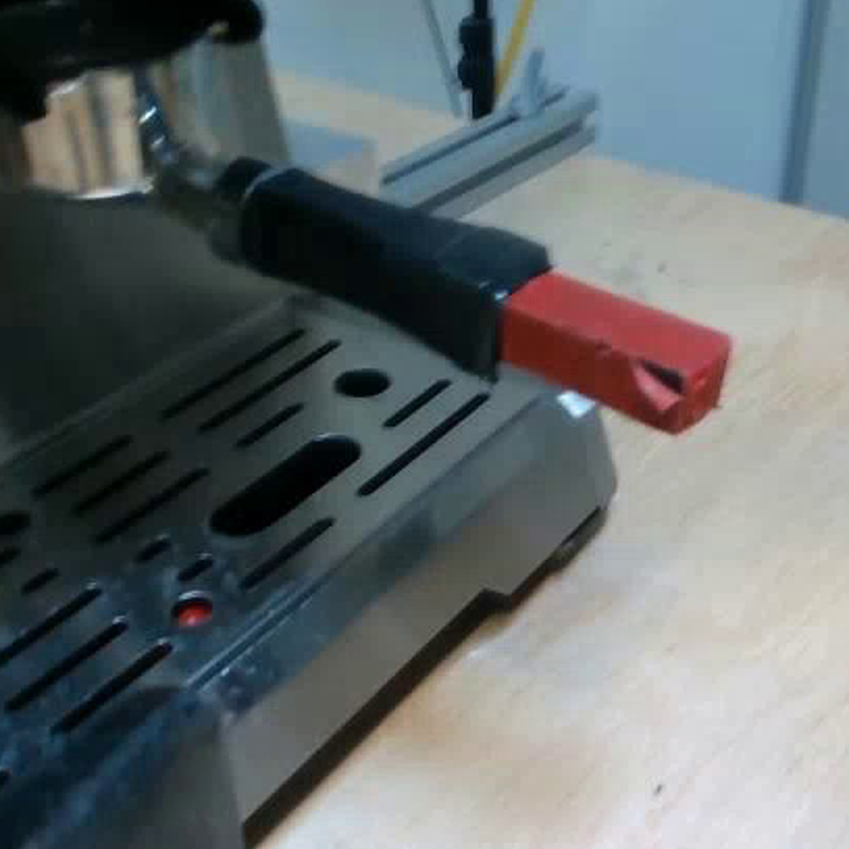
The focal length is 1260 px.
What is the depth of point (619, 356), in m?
0.252
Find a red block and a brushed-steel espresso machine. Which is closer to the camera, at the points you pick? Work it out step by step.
Red block: pixel (627, 354), depth: about 25.1 cm
Brushed-steel espresso machine: pixel (215, 492), depth: about 36.8 cm
Comparison: 25.1 < 36.8
Closer to the camera: red block
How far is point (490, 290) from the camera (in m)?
0.267
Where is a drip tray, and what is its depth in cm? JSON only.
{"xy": [271, 523], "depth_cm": 37.0}
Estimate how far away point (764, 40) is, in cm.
123.4
